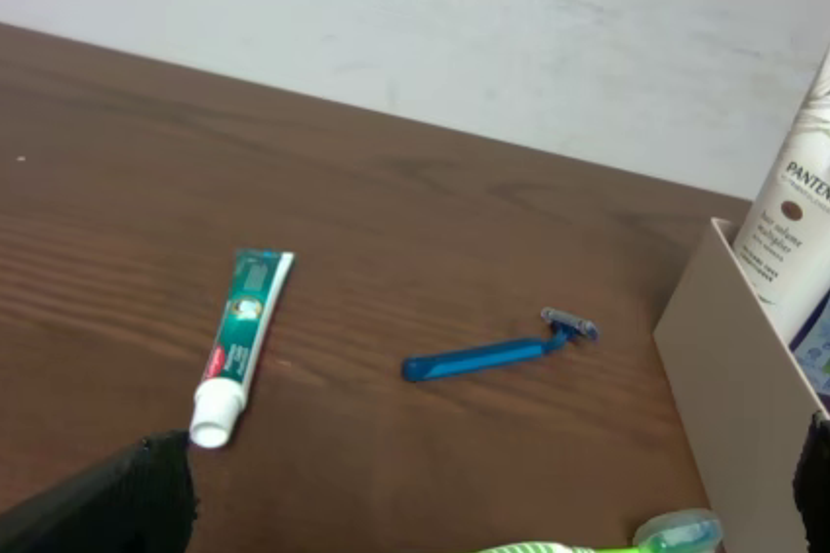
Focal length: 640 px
If a tool sits on the right side of the toothpaste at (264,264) in the camera's view and pushes it sideways, will the toothpaste move away from the gripper?
1. no
2. yes
2.
Annotating this image, I draw a line starting at the toothpaste and ending at the gripper. Does it head right or left?
1. left
2. right
2.
